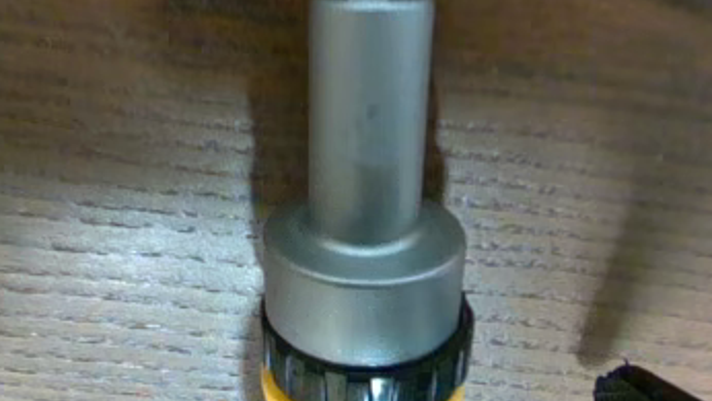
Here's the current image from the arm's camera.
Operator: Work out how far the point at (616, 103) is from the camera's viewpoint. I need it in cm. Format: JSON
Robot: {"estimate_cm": 8.3}
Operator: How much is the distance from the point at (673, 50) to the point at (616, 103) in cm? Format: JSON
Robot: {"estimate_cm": 0.8}
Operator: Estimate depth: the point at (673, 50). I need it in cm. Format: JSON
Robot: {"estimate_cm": 8.0}
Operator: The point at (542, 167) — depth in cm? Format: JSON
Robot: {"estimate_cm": 8.7}
